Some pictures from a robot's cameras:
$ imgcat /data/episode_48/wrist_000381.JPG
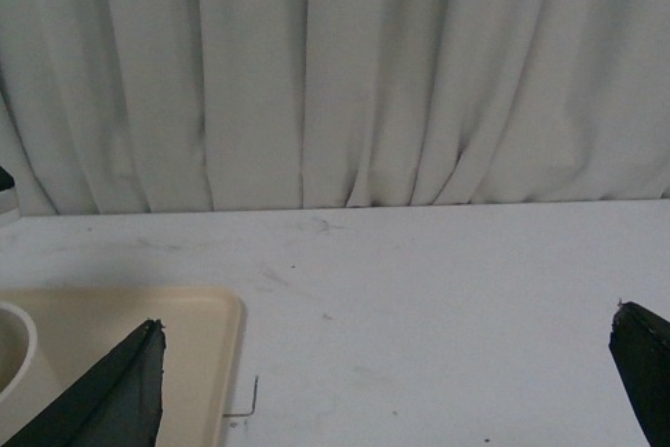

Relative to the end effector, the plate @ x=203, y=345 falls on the left.
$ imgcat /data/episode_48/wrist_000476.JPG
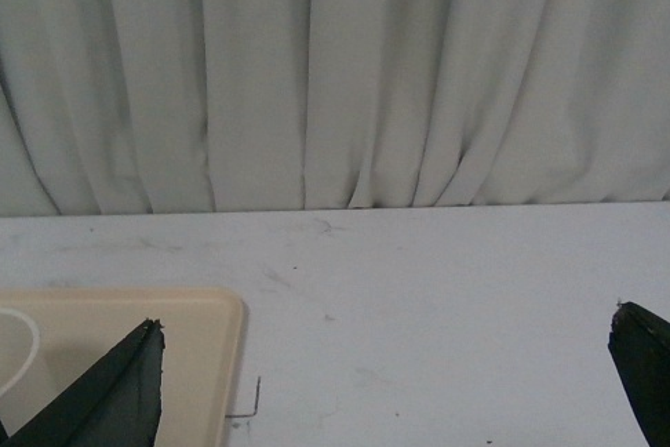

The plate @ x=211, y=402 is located 33.2 cm from the end effector's fingertips.
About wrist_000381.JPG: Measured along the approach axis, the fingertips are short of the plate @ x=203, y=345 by 24.9 cm.
